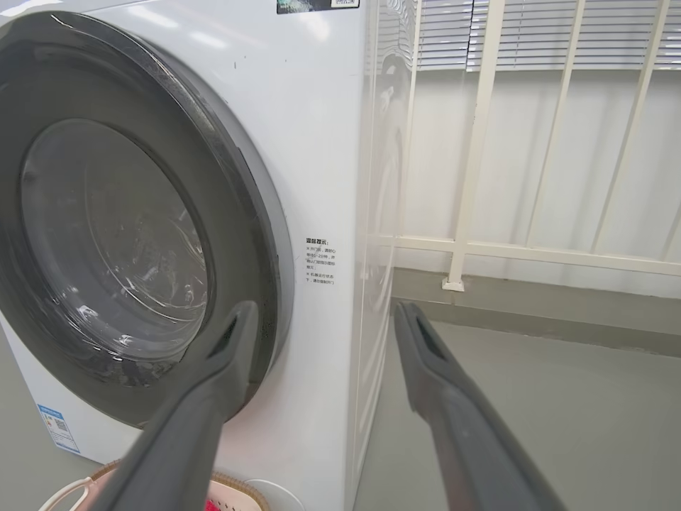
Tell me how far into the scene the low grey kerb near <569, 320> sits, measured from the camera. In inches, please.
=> 41.9 inches.
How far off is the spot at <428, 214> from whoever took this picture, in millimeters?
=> 1180 millimeters.
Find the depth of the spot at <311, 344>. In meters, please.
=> 0.365 meters.
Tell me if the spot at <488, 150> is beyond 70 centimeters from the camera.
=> Yep.
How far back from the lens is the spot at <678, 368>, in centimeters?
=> 93.2 centimeters.
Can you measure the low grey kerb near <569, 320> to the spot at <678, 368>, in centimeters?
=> 26.5 centimeters.
